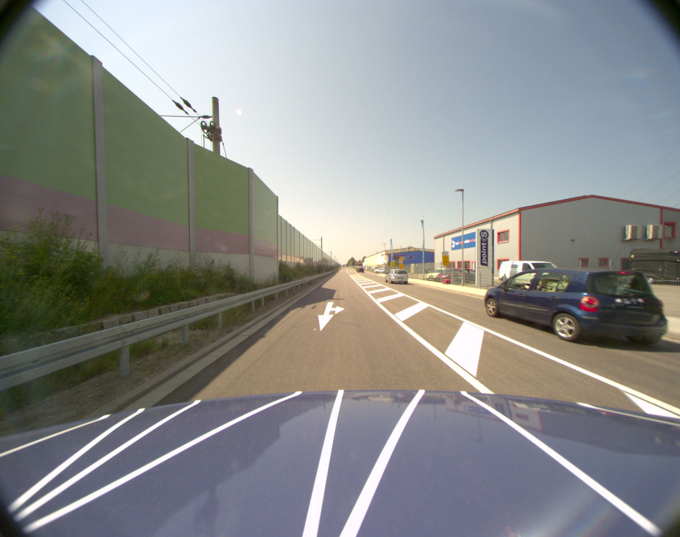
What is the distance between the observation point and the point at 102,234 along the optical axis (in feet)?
20.1

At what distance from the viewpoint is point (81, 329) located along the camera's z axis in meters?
4.37

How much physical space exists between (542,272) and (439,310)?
463 inches

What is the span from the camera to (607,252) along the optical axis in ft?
79.3

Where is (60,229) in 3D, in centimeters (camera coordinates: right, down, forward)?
(-609, -90, 518)

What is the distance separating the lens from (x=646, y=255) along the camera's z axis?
19303 mm

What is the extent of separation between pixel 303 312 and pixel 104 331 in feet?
18.8

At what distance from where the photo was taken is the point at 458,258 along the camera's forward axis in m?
37.4

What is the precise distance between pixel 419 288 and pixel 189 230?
16411mm

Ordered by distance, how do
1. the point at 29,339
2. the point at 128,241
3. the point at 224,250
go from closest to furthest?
the point at 29,339
the point at 128,241
the point at 224,250

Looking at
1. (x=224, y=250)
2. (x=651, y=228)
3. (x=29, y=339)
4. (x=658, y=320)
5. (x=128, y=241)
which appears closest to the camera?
(x=29, y=339)

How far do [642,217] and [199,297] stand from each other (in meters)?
39.1

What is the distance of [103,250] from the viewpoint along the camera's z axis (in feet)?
20.1

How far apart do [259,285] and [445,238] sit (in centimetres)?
3736

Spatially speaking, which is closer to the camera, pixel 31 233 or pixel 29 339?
pixel 29 339

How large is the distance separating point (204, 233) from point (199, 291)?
3.14 m

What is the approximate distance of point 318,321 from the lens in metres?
7.67

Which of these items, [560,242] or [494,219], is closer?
[560,242]

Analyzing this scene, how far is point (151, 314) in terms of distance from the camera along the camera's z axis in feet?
19.5

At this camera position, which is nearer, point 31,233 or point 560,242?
point 31,233

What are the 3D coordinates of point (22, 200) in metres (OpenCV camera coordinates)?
(-6.15, -1.36, 4.61)

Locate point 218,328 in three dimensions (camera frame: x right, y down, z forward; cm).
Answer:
(-309, 143, 602)

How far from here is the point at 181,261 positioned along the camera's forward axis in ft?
29.1
